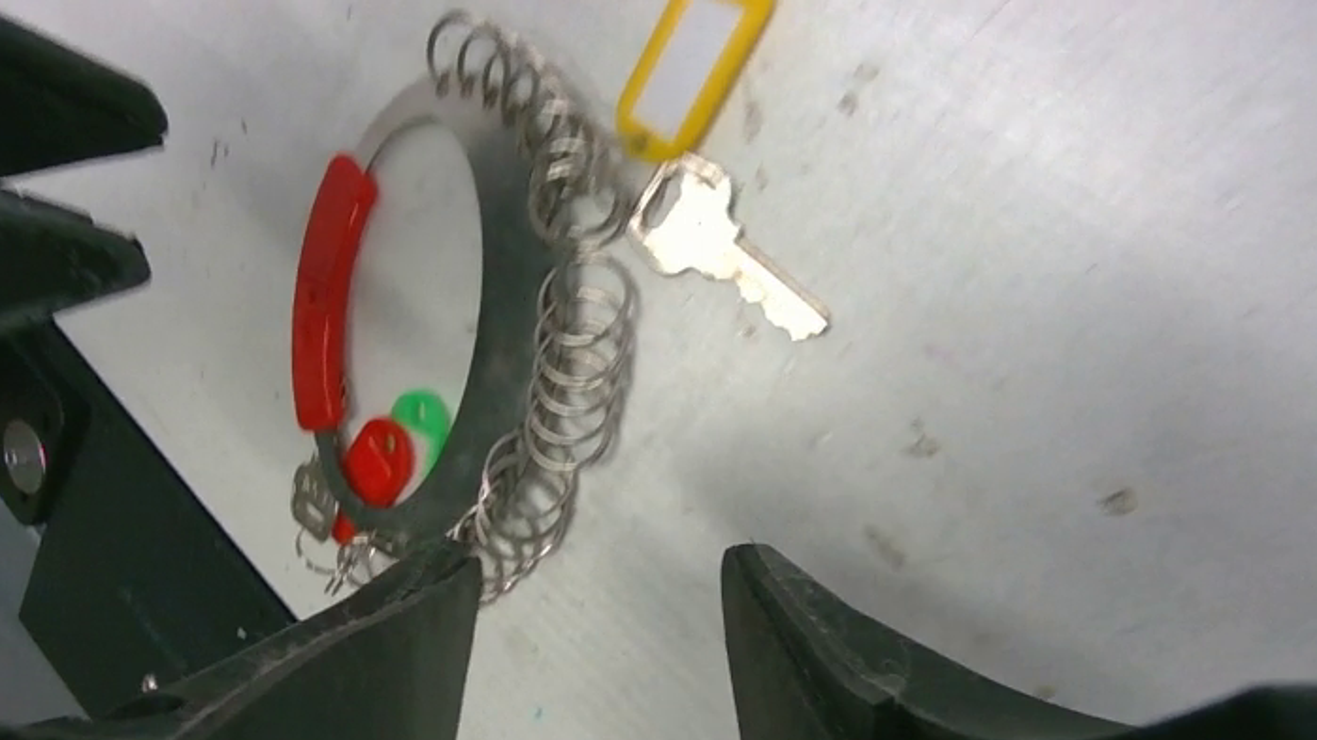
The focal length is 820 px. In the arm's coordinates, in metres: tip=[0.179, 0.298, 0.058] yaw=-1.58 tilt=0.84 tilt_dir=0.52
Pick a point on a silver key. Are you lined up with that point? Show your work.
Silver key: at (692, 240)
Spot straight below the gripper: (707, 495)
Offset right in the image ≈ -0.005 m
Offset up in the image ≈ 0.059 m
Image right, in the arm's axes = (cos(yaw), sin(yaw)) = (cos(-1.58), sin(-1.58)) = (-0.009, -1.000)
Image up, in the arm's axes = (-sin(yaw), cos(yaw)) = (1.000, -0.009)
Move = offset right * image right + offset up * image up = -0.005 * (-0.009, -1.000) + 0.059 * (1.000, -0.009) = (0.059, 0.004) m
Goal = tip + move = (0.179, 0.298) + (0.059, 0.004) = (0.238, 0.302) m
Length of the move = sqrt(0.059^2 + 0.004^2) = 0.059 m
Lined up (within 0.02 m)? 0.059 >= 0.02, so no
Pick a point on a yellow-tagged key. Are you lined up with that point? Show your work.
Yellow-tagged key: at (703, 38)
Spot straight below the gripper: (707, 495)
Offset right in the image ≈ -0.002 m
Offset up in the image ≈ 0.101 m
Image right, in the arm's axes = (cos(yaw), sin(yaw)) = (cos(-1.58), sin(-1.58)) = (-0.009, -1.000)
Image up, in the arm's axes = (-sin(yaw), cos(yaw)) = (1.000, -0.009)
Move = offset right * image right + offset up * image up = -0.002 * (-0.009, -1.000) + 0.101 * (1.000, -0.009) = (0.101, 0.001) m
Goal = tip + move = (0.179, 0.298) + (0.101, 0.001) = (0.280, 0.299) m
Length of the move = sqrt(0.101^2 + 0.001^2) = 0.101 m
Lined up (within 0.02 m)? 0.101 >= 0.02, so no
